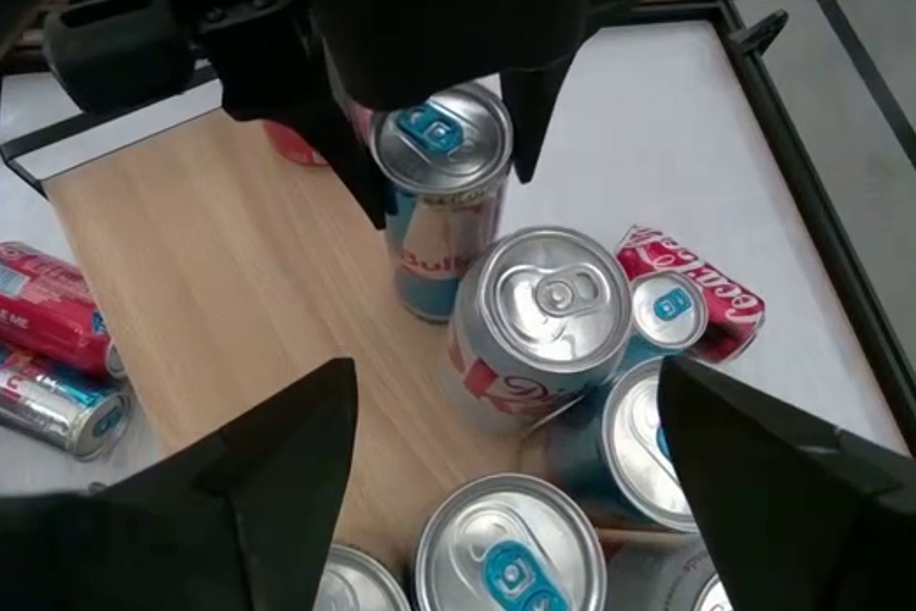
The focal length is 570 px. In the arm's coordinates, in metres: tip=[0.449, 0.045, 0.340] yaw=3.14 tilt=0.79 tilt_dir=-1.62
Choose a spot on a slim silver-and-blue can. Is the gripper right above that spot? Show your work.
Slim silver-and-blue can: at (444, 192)
Spot straight below the gripper: (461, 493)
Offset right in the picture ≈ -0.012 m
Offset up in the picture ≈ 0.083 m
Picture right, in the arm's axes = (cos(yaw), sin(yaw)) = (cos(3.14), sin(3.14)) = (-1.000, 0.002)
Picture up, in the arm's axes = (-sin(yaw), cos(yaw)) = (-0.002, -1.000)
Move = offset right * picture right + offset up * picture up = -0.012 * (-1.000, 0.002) + 0.083 * (-0.002, -1.000) = (0.012, -0.083) m
Goal = tip + move = (0.449, 0.045) + (0.012, -0.083) = (0.461, -0.038) m
Length of the move = sqrt(0.012^2 + (-0.083)^2) = 0.084 m
Lined up (within 0.02 m)? 0.084 >= 0.02, so no
